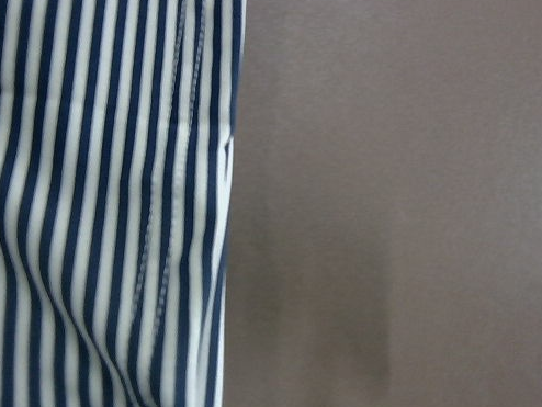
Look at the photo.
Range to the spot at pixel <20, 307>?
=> Approximately 14.8 centimetres.
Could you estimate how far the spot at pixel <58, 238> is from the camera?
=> Approximately 14.6 centimetres.
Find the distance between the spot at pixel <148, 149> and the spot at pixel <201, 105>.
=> Approximately 2.1 centimetres.
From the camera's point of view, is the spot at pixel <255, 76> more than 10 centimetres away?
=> Yes.
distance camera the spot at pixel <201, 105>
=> Approximately 15.9 centimetres.
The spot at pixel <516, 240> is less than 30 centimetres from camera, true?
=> Yes.
